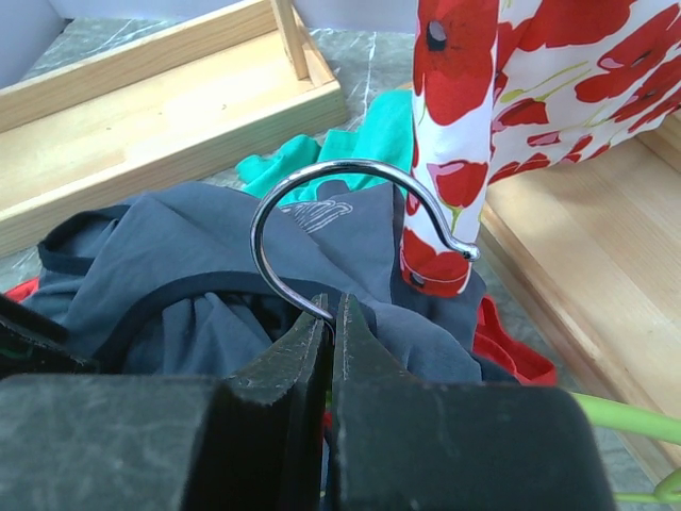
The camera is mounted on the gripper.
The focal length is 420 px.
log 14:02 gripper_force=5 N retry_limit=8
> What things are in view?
A metal hook held in dark gripper jaws, a pile of dark, teal and red cloth, a poppy-patterned fabric item, wooden trays and a green rod.
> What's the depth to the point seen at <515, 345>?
Approx. 35.2 centimeters.
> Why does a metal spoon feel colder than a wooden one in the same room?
Metal conducts heat away from your hand faster than wood does.
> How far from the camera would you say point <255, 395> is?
Approx. 4.1 centimeters.
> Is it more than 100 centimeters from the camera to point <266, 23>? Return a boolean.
False
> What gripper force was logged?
5 N
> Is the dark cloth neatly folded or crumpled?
Crumpled
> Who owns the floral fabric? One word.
Unknown
